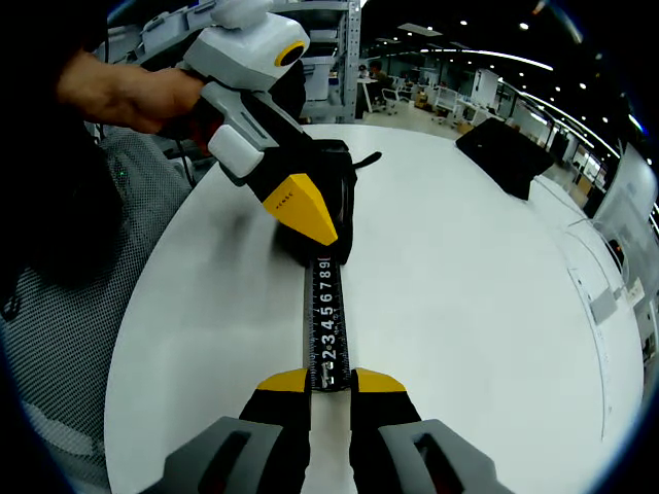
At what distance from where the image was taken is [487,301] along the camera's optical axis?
16.3 cm

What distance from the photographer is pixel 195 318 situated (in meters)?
0.145

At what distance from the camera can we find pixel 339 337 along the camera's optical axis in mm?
122

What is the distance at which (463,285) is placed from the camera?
0.567ft

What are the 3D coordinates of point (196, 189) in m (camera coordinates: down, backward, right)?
(-0.106, -0.264, -0.201)

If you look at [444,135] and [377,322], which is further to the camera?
[444,135]

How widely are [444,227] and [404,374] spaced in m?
0.166

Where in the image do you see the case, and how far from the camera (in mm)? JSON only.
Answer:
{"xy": [332, 197], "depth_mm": 149}

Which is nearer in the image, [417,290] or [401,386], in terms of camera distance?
[401,386]

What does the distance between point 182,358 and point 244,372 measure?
5.3 cm

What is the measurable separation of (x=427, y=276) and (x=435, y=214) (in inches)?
3.81

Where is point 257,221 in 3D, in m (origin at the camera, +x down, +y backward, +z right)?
(-0.042, -0.216, -0.078)

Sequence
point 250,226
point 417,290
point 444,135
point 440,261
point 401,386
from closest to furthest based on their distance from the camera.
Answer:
point 401,386 < point 417,290 < point 440,261 < point 250,226 < point 444,135

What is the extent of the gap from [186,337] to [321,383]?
0.111 metres

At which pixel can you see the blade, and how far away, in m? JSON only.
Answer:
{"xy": [326, 314], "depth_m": 0.130}

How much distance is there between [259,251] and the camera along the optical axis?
19.0 centimetres

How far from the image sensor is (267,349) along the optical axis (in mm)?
136

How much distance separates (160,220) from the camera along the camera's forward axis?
0.733 feet

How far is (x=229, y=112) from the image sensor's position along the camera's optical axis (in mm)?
104
